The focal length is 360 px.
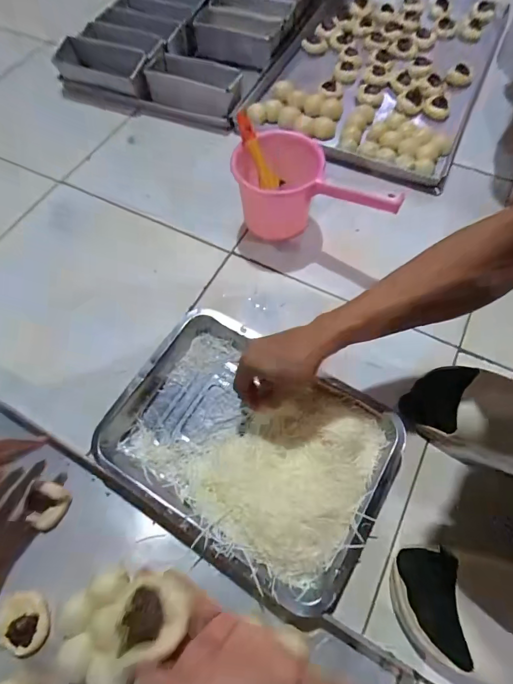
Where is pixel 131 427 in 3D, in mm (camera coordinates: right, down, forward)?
(-172, 117, 495)

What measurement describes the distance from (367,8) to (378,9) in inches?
1.21

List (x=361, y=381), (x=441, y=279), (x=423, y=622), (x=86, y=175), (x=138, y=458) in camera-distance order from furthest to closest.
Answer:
(x=86, y=175) → (x=361, y=381) → (x=138, y=458) → (x=423, y=622) → (x=441, y=279)

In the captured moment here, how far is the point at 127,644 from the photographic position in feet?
0.87

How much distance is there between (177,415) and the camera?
505 millimetres

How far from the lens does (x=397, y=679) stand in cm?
38.1

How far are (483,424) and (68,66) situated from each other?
3.393 feet

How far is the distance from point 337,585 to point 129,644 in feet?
0.75

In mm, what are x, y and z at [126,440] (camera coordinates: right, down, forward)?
(-175, 133, 486)

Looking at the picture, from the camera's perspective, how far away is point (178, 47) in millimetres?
801

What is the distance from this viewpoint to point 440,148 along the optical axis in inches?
28.03

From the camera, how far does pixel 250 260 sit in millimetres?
623

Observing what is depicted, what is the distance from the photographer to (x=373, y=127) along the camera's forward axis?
2.440ft

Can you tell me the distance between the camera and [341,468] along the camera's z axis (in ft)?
1.43

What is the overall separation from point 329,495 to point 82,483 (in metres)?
0.32

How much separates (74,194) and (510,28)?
99.2cm

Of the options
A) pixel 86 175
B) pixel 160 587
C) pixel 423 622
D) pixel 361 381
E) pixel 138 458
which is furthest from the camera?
pixel 86 175

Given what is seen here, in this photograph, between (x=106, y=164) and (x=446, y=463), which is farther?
(x=106, y=164)

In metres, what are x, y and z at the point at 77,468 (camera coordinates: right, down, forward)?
(-0.239, 0.169, 0.481)

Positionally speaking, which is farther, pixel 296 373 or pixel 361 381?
pixel 361 381

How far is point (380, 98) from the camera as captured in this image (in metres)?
0.79

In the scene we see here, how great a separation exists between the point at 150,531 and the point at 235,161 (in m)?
0.54
